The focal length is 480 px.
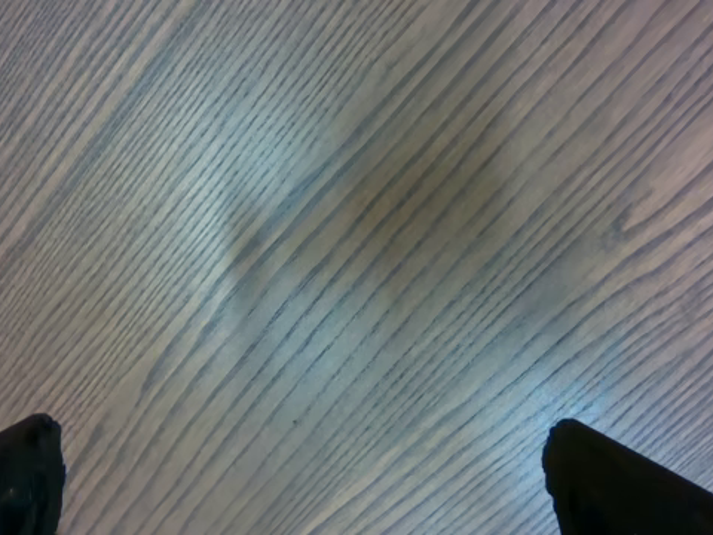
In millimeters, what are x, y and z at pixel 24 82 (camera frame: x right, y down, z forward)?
(-151, -84, 205)

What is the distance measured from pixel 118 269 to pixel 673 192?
258mm

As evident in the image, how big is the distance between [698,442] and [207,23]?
0.31 metres

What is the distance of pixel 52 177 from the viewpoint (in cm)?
21.4

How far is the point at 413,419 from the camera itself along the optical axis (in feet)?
0.80

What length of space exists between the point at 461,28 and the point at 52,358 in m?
0.25

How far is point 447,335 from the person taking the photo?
0.774 ft

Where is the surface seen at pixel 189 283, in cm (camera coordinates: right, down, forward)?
(-8.1, 0.8, 22.6)

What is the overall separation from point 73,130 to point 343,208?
0.13 meters

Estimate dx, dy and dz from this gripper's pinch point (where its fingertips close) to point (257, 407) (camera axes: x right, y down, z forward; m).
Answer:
(-0.042, 0.037, 0.146)

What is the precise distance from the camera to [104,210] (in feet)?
0.71

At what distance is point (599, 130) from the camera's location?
0.718ft

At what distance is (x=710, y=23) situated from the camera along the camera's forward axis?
21.2 centimetres

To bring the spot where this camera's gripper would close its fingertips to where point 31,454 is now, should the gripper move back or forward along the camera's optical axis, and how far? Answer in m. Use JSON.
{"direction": "back", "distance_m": 0.018}

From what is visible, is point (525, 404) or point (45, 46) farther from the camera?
point (525, 404)

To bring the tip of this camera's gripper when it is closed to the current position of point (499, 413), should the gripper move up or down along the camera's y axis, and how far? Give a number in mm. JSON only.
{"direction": "down", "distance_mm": 38}

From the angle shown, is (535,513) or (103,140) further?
(535,513)

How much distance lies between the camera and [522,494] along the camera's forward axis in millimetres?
255

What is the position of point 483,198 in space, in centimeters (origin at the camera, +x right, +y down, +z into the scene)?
(5.7, -3.1, 22.3)

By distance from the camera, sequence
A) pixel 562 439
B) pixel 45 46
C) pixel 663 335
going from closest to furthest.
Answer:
1. pixel 562 439
2. pixel 45 46
3. pixel 663 335

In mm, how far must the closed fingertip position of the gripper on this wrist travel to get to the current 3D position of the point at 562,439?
47

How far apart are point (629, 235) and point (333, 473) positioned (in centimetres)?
18.3

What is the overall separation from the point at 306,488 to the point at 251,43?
0.22m

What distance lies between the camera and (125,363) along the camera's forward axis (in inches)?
9.20

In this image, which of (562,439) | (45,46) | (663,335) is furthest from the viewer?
(663,335)

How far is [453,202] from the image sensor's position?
0.22 metres

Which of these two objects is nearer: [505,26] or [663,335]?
[505,26]
